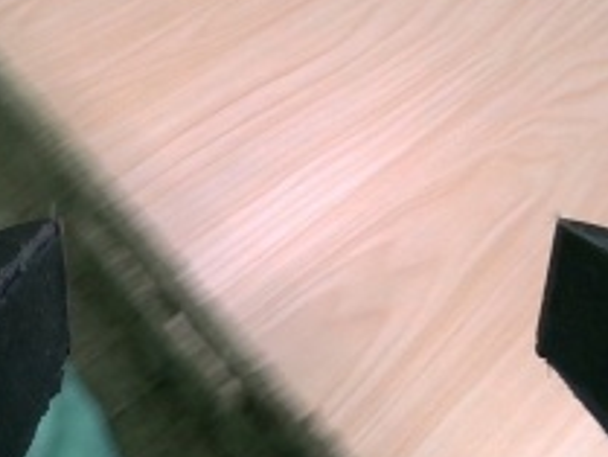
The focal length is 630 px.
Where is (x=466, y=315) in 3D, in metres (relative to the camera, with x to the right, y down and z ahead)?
(0.073, 0.040, 0.296)

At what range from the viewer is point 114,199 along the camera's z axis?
16.0 centimetres

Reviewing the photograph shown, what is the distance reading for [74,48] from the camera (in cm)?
33.5

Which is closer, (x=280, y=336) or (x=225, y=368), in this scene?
(x=225, y=368)

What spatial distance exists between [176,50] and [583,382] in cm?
30.3

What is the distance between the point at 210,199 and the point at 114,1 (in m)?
0.146

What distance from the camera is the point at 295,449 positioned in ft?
0.476

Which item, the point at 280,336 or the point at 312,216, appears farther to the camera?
the point at 312,216

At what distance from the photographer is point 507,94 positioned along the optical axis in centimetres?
37.1

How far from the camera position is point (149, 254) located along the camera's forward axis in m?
0.154

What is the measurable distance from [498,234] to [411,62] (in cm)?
11.7

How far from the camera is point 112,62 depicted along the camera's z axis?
33.5 cm

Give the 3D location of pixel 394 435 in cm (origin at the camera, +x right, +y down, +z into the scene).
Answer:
(3.6, 8.4, 26.4)

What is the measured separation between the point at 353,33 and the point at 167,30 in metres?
0.110

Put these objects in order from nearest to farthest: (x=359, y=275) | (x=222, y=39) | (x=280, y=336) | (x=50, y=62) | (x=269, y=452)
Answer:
(x=269, y=452)
(x=280, y=336)
(x=359, y=275)
(x=50, y=62)
(x=222, y=39)

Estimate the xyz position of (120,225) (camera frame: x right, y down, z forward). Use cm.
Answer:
(-4.7, -0.1, 15.7)

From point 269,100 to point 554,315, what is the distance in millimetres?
262

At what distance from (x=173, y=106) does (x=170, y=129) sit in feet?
0.052

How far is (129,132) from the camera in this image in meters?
0.314

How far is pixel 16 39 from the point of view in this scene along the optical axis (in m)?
0.332

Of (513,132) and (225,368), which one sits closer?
(225,368)

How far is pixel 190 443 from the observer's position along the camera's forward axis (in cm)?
24.2

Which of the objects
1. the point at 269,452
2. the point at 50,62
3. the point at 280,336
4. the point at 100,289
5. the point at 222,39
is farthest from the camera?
the point at 222,39
